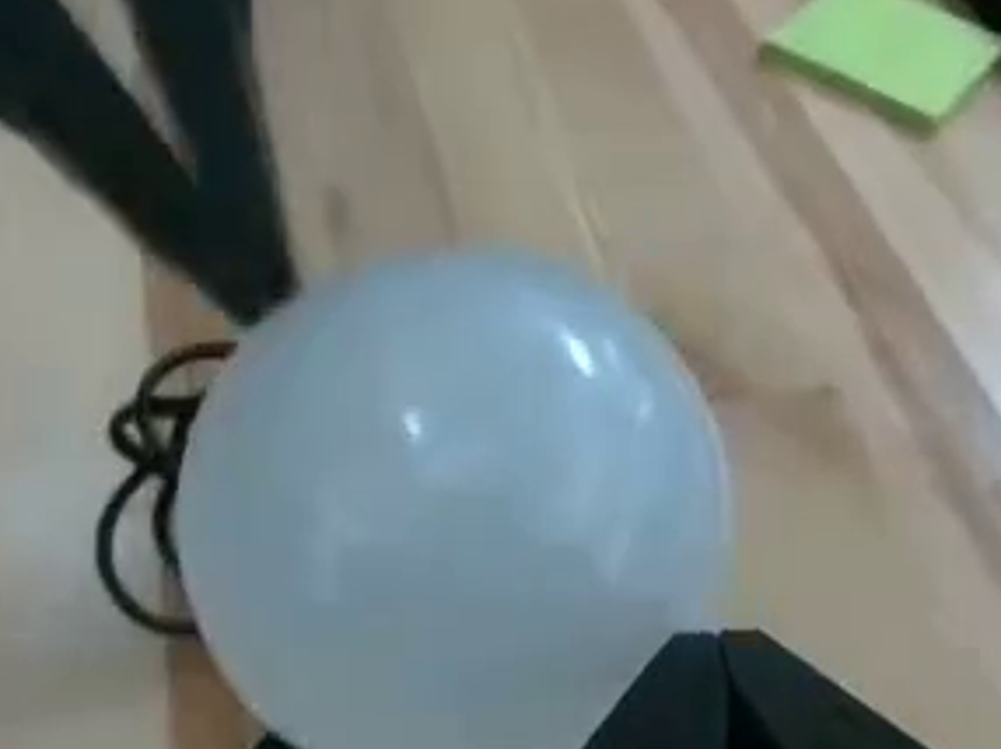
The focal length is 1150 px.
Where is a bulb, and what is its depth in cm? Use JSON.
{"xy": [453, 481], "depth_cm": 11.7}
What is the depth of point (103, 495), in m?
0.28
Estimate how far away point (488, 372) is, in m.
0.12
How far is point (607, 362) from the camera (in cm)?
12.9
